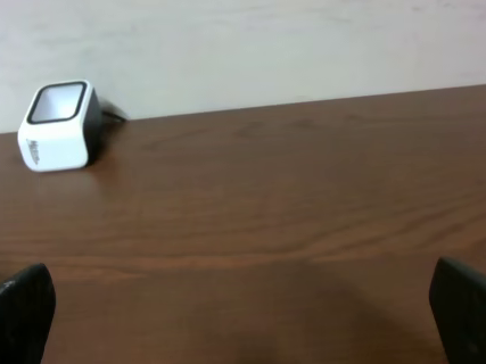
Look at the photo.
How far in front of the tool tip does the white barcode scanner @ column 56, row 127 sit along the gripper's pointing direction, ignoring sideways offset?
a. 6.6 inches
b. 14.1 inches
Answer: b
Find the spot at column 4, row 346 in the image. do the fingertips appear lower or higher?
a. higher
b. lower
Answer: a
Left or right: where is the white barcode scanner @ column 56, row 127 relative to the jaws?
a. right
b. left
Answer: b
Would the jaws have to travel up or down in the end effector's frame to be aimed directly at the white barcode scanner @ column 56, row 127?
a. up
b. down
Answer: b
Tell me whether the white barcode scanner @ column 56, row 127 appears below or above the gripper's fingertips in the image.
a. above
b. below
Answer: a
